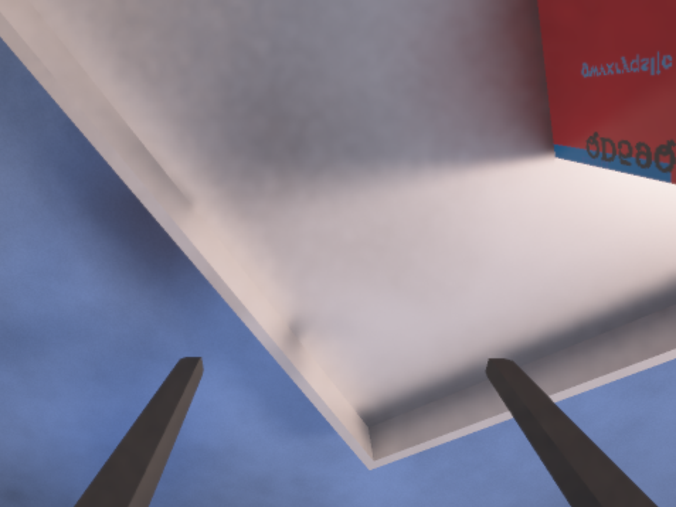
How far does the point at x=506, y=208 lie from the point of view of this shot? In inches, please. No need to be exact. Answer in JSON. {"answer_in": 5}
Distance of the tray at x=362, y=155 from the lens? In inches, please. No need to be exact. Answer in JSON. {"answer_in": 4}
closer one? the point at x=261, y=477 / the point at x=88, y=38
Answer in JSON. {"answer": "point at x=88, y=38"}
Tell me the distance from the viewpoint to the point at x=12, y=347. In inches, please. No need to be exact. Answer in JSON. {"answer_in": 5}
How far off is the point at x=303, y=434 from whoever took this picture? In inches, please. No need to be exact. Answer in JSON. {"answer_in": 7}
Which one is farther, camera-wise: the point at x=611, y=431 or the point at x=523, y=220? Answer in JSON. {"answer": "point at x=611, y=431"}
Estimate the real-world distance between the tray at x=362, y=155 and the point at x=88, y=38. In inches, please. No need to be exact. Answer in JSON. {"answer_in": 3}
